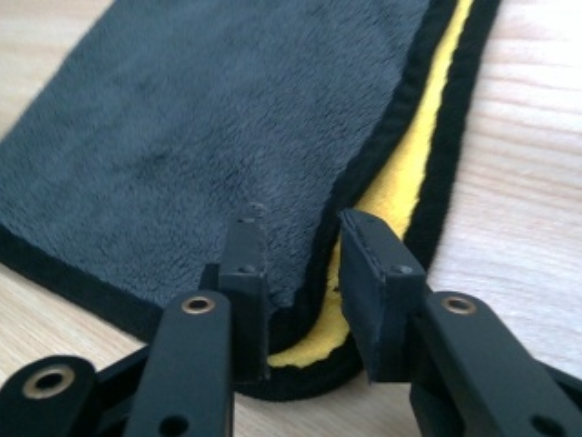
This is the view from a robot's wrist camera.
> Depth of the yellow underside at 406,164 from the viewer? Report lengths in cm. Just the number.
11.7
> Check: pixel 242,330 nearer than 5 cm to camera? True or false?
false
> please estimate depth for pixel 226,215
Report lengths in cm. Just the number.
12.8
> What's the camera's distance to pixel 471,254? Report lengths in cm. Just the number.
11.6
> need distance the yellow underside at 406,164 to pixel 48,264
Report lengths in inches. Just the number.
5.4
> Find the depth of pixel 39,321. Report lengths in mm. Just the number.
148
